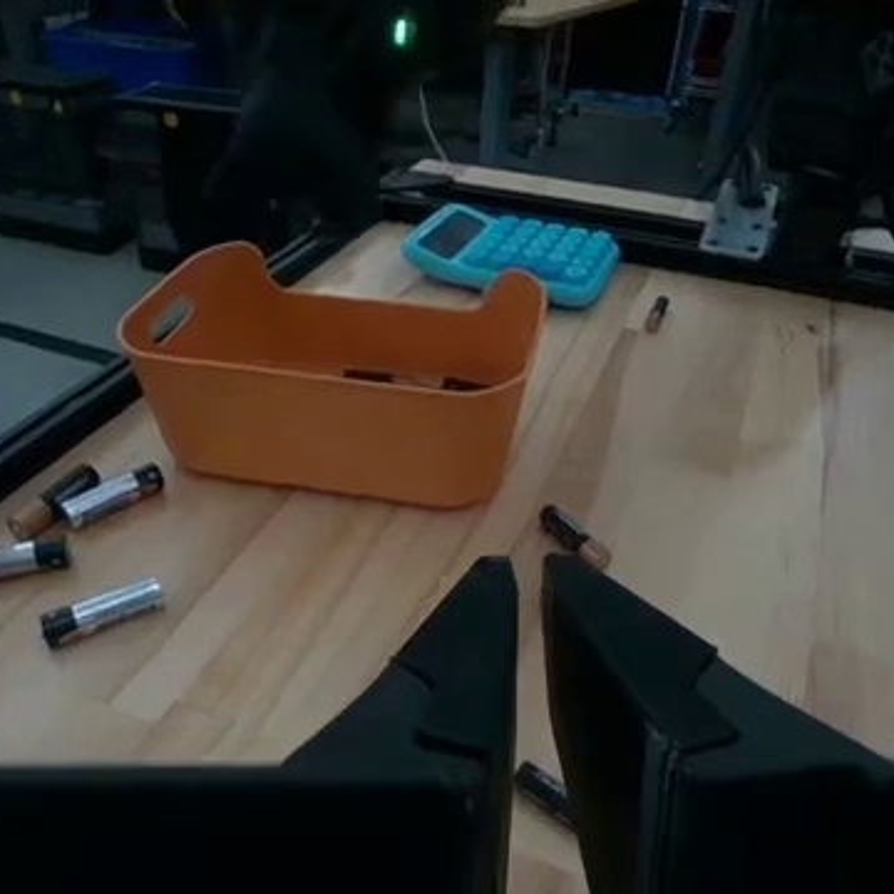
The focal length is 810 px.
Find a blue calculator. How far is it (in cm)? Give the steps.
Location: (465, 244)
Edge pixels: (407, 234), (612, 275)
Size in pixels = sqrt((612 - 407)^2 + (275 - 234)^2) = 209 px
True size ≈ 16.2 cm
Distance from the camera = focal length * true size / size in pixels = 810 * 16.2 / 209 = 62.8 cm
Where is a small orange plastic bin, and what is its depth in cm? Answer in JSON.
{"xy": [266, 413], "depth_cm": 38.0}
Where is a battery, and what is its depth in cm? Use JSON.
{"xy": [73, 622], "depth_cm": 33.0}
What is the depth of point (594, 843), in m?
0.081
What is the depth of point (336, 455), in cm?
39.1
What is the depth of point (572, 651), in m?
0.086
